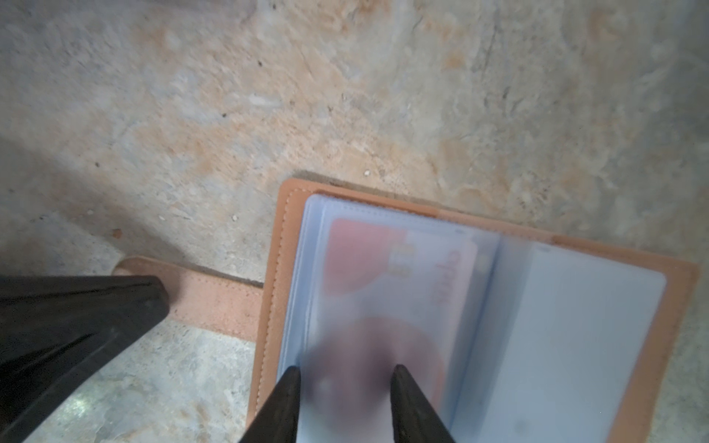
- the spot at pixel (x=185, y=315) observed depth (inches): 4.0
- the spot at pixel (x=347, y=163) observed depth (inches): 3.7
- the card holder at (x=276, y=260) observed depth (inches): 3.9
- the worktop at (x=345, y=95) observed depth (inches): 3.6
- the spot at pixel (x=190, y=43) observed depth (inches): 3.5
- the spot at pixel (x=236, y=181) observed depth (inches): 3.8
